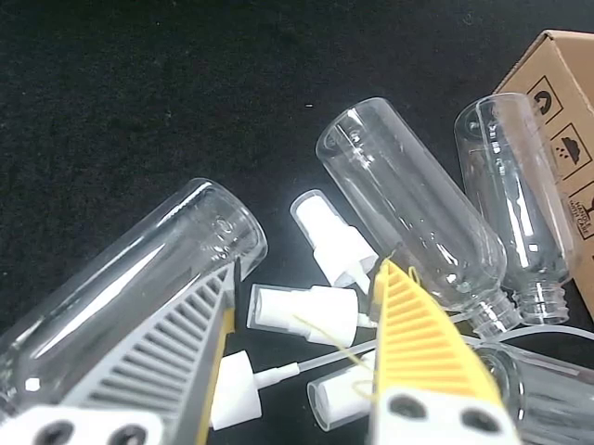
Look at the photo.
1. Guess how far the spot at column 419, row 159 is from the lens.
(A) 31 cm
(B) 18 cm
B
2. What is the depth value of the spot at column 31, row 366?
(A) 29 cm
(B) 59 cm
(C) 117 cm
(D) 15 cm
D
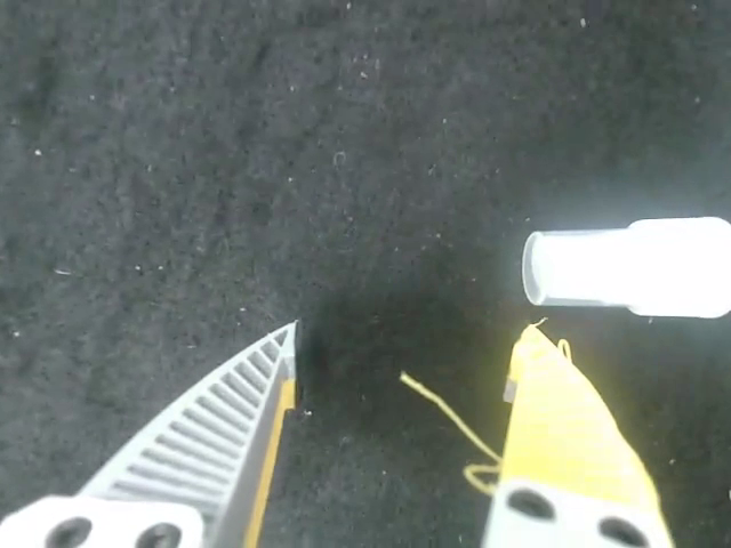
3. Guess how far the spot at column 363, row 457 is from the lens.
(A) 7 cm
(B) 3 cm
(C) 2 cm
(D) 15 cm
D
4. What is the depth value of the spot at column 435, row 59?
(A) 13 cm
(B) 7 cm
A
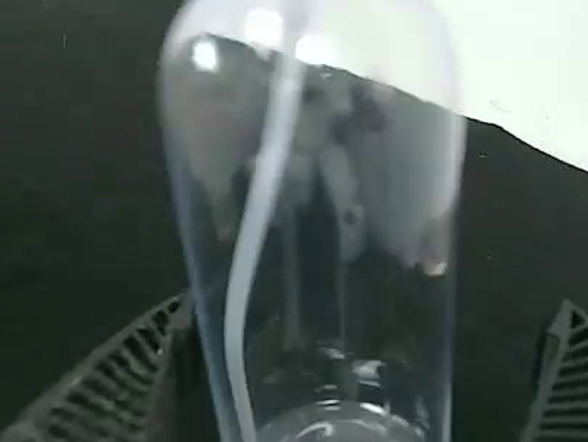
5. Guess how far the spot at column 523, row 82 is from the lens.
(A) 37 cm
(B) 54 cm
A
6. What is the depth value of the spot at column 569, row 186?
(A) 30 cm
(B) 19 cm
A
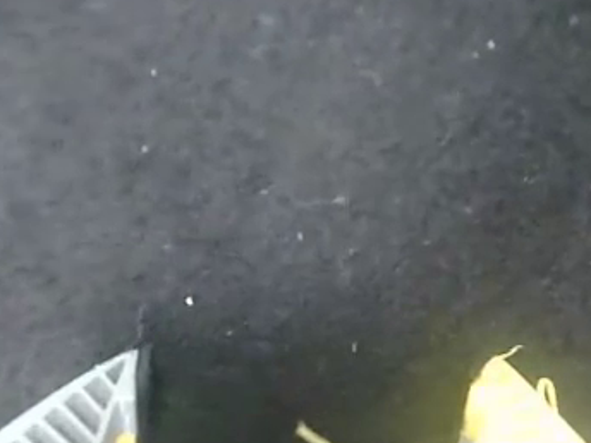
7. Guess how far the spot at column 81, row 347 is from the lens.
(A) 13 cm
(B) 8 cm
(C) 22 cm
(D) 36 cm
A
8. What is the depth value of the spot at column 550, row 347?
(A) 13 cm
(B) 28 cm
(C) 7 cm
A
